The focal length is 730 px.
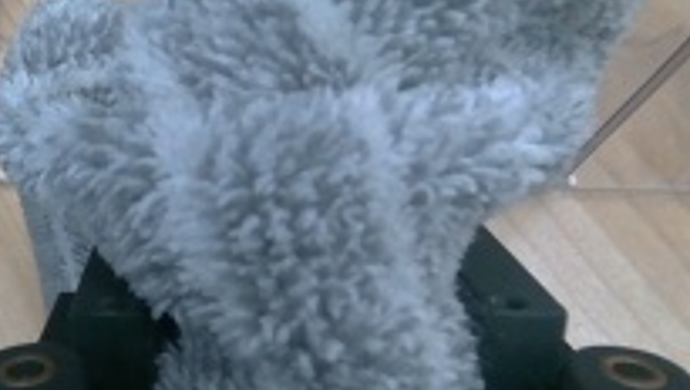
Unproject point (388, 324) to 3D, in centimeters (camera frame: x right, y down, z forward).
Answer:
(0.4, 1.3, 7.2)

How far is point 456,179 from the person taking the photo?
76mm

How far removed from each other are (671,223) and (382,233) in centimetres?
15.8

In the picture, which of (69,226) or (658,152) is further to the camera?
(658,152)

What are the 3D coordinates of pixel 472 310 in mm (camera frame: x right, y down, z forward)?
(13, 12, 79)

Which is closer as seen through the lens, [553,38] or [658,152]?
[553,38]

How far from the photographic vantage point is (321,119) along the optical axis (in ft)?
0.240

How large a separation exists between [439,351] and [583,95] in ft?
0.102

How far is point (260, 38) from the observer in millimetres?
74

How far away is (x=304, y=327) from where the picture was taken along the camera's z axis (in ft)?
0.232

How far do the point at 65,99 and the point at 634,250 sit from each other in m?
0.165

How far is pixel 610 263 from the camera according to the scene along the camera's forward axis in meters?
0.204

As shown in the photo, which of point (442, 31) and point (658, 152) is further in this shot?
point (658, 152)

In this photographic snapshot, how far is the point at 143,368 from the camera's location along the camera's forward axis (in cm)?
7.3

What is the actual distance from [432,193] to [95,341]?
37 millimetres

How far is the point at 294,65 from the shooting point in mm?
74

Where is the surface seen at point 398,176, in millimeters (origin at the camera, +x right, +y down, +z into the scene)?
(5, -2, 74)

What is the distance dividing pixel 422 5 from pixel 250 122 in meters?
0.020

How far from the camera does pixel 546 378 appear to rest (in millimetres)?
79

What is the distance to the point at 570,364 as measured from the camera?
0.076 meters
